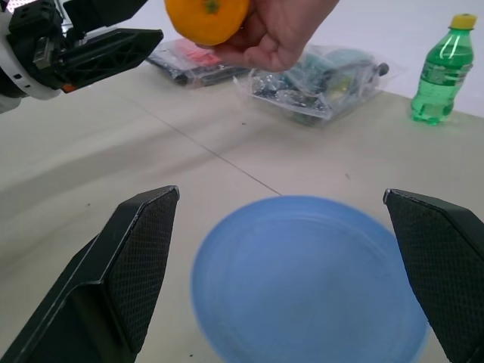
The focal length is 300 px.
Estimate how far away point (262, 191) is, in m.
0.386
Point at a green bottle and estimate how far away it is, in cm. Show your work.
Pixel: (439, 69)
Edge pixels: (426, 59), (465, 77)
Span in pixels = √((465 − 426)² + (77 − 59)²) = 43 px
Real span ≈ 6.2 cm
Depth = focal length × real span / span in pixels = 300 × 6.2 / 43 = 43.3 cm
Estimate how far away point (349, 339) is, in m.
0.228
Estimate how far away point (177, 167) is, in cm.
43.8
